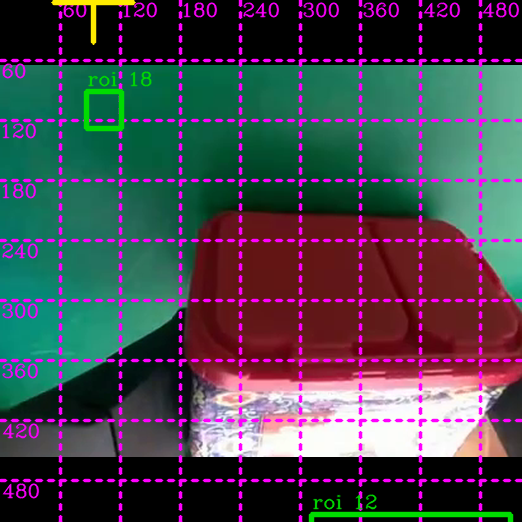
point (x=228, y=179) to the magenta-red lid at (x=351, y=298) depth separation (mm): 25
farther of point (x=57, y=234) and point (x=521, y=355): point (x=57, y=234)
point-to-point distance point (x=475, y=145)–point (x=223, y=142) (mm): 59
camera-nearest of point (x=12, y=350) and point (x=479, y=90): point (x=479, y=90)
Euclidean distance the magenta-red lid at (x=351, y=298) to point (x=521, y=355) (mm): 33
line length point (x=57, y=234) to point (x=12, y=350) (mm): 55
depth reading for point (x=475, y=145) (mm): 93
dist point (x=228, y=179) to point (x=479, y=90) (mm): 60
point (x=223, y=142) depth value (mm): 95
